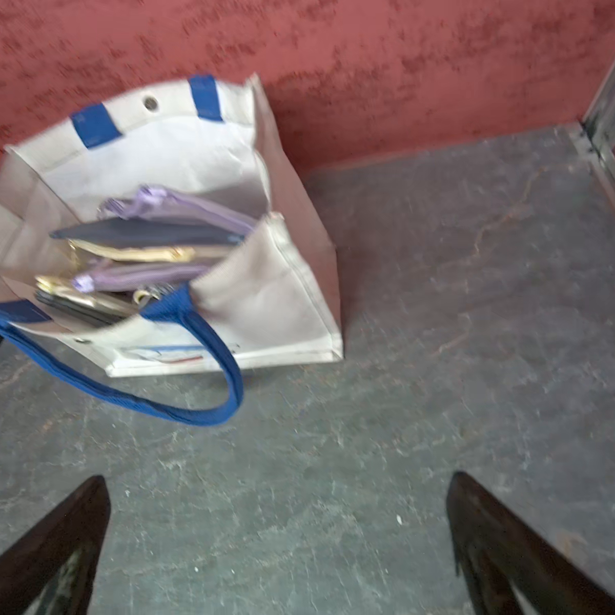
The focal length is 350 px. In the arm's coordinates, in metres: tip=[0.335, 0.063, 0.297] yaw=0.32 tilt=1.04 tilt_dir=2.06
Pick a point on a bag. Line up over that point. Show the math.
Bag: pixel (186, 137)
Where the gripper would land: (357, 521)
Error right in the picture ≈ -0.116 m
Error up in the picture ≈ 0.308 m
Picture right, in the arm's axes = (cos(yaw), sin(yaw)) = (cos(0.32), sin(0.32)) = (0.949, 0.315)
Picture up, in the arm's axes = (-sin(yaw), cos(yaw)) = (-0.315, 0.949)
Move = error right × picture right + error up × picture up = -0.116 × (0.949, 0.315) + 0.308 × (-0.315, 0.949) = (-0.207, 0.256) m
Target = tip + move = (0.335, 0.063) + (-0.207, 0.256) = (0.128, 0.319) m
Length of the move = √((-0.207)² + 0.256²) = 0.329 m
Lined up before moving (within 0.02 m)? 0.329 ≥ 0.02, so no
